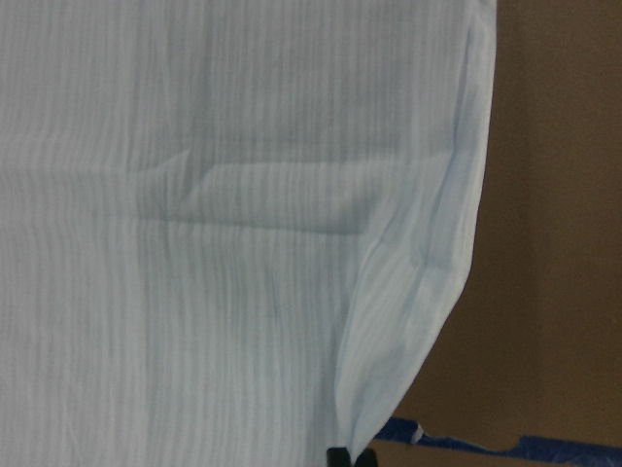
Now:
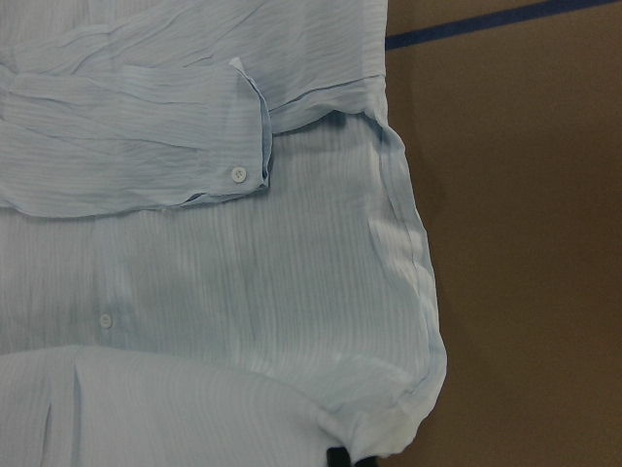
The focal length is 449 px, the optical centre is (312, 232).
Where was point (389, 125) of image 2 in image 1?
out of view
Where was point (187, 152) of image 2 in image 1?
out of view
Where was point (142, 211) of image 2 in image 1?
out of view
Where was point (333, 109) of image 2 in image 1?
out of view
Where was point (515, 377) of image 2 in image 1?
[596, 77]
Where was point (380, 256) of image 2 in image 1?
out of view
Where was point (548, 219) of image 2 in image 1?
out of view
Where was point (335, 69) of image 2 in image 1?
out of view
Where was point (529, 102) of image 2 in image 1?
out of view
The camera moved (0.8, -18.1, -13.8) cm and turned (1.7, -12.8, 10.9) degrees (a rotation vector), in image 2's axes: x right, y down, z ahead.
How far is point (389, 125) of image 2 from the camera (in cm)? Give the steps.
In image 1: out of view, so can't triangulate
Estimated depth ≈ 32.5 cm
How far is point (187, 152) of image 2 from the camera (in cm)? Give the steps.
In image 1: out of view, so can't triangulate
Estimated depth ≈ 37.2 cm
